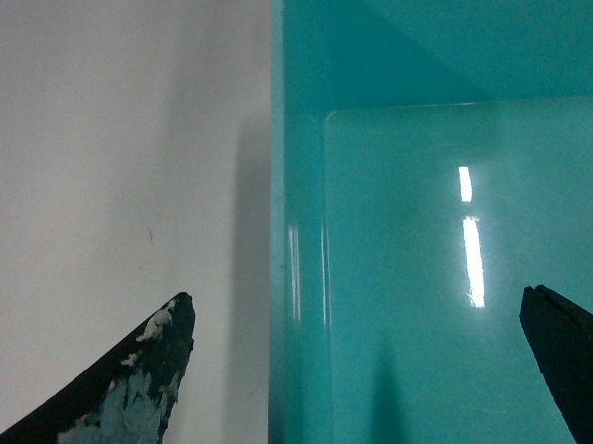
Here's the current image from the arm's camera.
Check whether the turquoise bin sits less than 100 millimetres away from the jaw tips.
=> no
